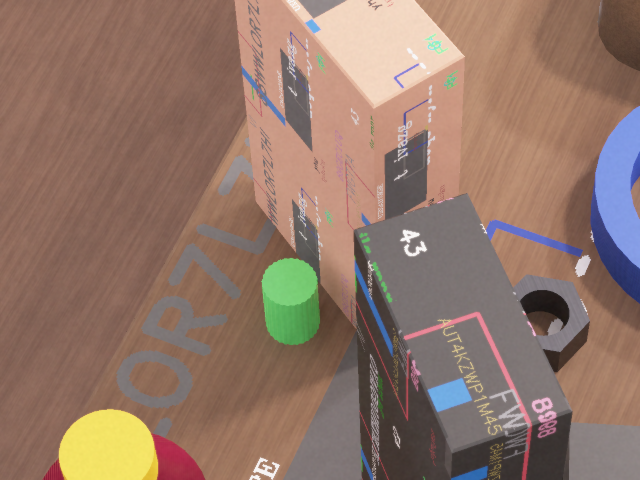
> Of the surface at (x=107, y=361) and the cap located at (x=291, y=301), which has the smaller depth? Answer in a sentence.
The cap located at (x=291, y=301) is the nearer one.
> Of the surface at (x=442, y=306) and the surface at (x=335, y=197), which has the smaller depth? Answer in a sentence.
The surface at (x=442, y=306) is the nearer one.
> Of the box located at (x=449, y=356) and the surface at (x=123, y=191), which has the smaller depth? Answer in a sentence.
The box located at (x=449, y=356) is the nearer one.
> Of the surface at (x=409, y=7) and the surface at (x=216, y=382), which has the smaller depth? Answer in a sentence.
The surface at (x=409, y=7) is the nearer one.
